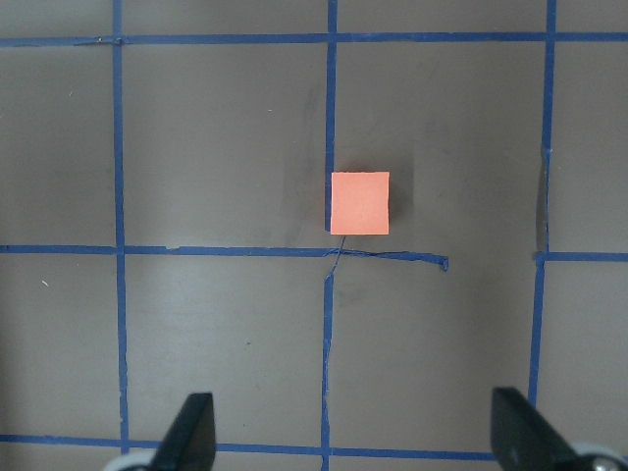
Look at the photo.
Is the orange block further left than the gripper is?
no
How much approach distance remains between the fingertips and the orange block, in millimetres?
311 mm
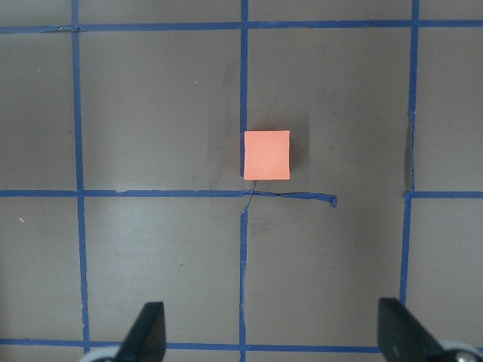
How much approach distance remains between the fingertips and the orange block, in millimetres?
302 mm
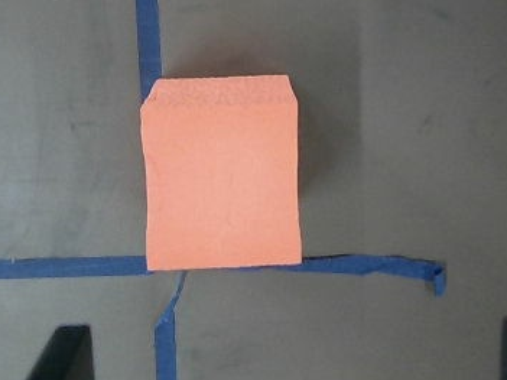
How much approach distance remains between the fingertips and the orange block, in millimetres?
93 mm
